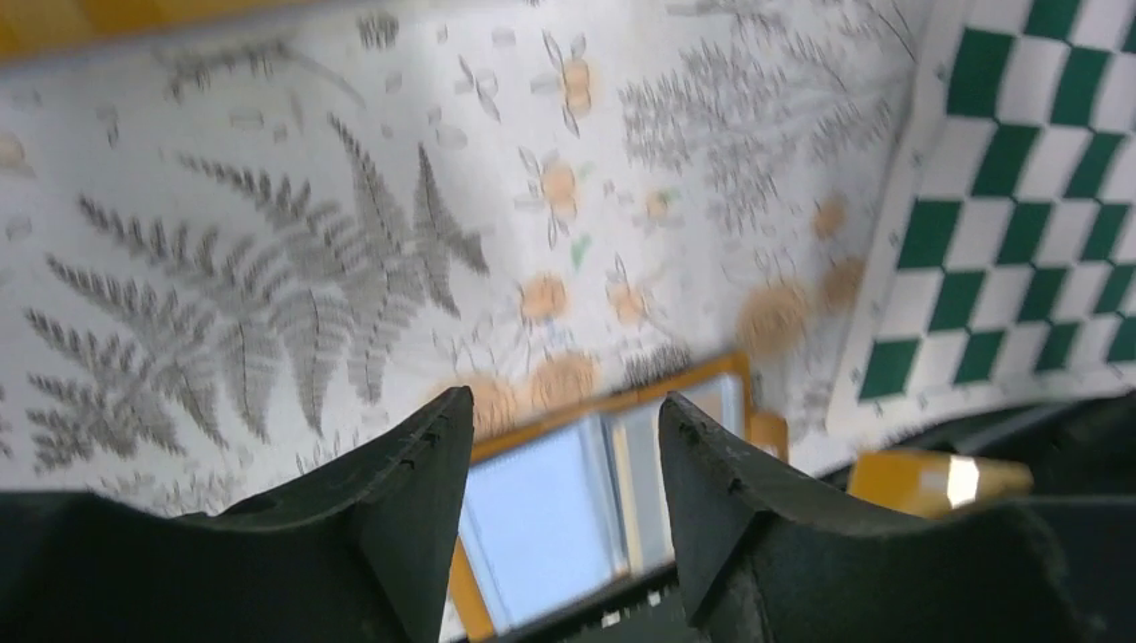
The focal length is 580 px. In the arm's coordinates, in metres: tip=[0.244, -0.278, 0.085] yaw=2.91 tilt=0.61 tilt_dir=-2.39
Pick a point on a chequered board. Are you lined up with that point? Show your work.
Chequered board: pixel (996, 318)
Where the gripper would land if lowered straight down: (489, 306)
Error right in the image ≈ 0.297 m
Error up in the image ≈ -0.042 m
Image right, in the arm's axes = (cos(yaw), sin(yaw)) = (cos(2.91), sin(2.91)) = (-0.973, 0.230)
Image up, in the arm's axes = (-sin(yaw), cos(yaw)) = (-0.230, -0.973)
Move = error right × image right + error up × image up = 0.297 × (-0.973, 0.230) + (-0.042) × (-0.230, -0.973) = (-0.279, 0.109) m
New position = tip + move = (0.244, -0.278) + (-0.279, 0.109) = (-0.035, -0.169) m
Length of the move = √((-0.279)² + 0.109²) = 0.300 m
Lined up (within 0.02 m)? 0.300 ≥ 0.02, so no
